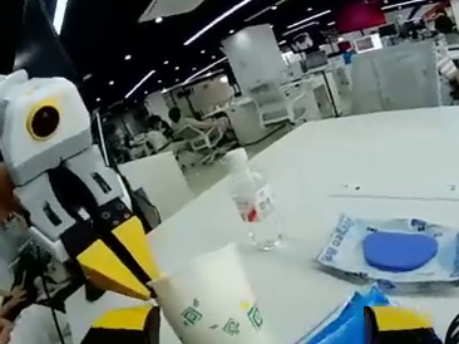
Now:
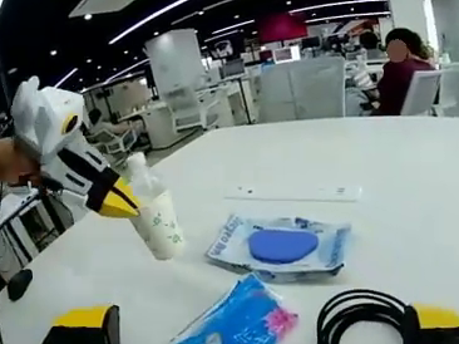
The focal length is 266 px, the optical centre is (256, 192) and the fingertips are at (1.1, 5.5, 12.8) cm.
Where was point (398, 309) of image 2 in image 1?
out of view
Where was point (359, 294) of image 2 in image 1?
out of view
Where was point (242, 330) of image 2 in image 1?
out of view
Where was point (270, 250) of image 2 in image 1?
[387, 256]
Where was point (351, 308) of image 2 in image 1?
out of view
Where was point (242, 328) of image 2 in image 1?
out of view
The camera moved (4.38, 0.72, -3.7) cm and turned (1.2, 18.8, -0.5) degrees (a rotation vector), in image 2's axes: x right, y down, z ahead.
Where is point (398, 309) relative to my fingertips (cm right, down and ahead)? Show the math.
Same point in image 1: out of view, so can't triangulate
Depth by eye ~ 25.3 cm
Right of the camera ~ 16.3 cm
Down from the camera ~ 13.5 cm
From the fingertips = (right, down, depth) - fingertips = (16.3, 13.5, 25.3) - (1.1, 5.5, 12.8) = (15.2, 8.0, 12.5) cm
Between the fingers? no
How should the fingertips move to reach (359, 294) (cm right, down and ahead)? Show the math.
Same point in image 1: out of view, so can't triangulate
Depth by eye ~ 29.8 cm
Right of the camera ~ 12.8 cm
Down from the camera ~ 12.8 cm
From the fingertips = (right, down, depth) - fingertips = (12.8, 12.8, 29.8) - (1.1, 5.5, 12.8) = (11.7, 7.3, 17.0) cm
Between the fingers? no
